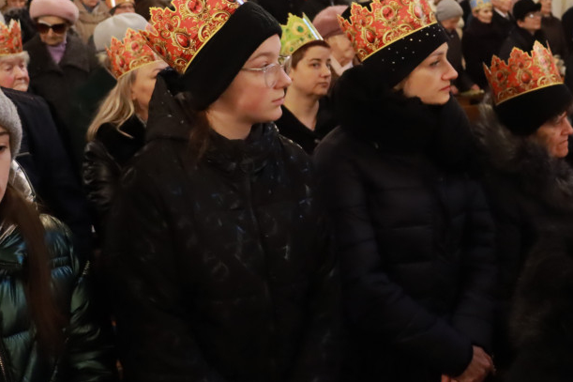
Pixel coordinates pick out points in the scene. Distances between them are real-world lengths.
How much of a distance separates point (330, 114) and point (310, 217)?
1792 mm

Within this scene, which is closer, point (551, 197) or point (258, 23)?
point (258, 23)

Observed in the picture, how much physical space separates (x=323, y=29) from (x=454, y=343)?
9.49 ft

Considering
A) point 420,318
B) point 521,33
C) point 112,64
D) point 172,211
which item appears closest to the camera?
point 172,211

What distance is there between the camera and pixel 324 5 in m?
10.1

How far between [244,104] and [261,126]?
0.13 m

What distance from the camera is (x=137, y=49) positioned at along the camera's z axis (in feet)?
11.9

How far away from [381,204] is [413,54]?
556mm

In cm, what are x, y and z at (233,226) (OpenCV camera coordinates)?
(-14, 9, 207)

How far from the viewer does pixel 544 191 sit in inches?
109

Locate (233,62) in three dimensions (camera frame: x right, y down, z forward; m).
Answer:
(-0.14, -0.35, 2.13)

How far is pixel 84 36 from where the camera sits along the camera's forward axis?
7817 millimetres

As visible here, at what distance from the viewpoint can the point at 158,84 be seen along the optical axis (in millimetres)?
2254

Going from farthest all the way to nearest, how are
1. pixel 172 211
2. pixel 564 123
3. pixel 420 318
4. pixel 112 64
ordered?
pixel 112 64
pixel 564 123
pixel 420 318
pixel 172 211

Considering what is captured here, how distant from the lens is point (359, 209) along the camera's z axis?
2514 mm

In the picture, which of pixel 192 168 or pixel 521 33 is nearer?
pixel 192 168

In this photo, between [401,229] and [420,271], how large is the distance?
16 cm

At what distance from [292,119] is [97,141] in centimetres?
88

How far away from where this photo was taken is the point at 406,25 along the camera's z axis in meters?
2.78

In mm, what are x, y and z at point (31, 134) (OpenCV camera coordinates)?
(-1032, -229, 3202)

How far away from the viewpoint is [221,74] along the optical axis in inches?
83.7

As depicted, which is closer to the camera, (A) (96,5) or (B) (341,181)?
(B) (341,181)

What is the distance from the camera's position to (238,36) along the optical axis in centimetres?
215
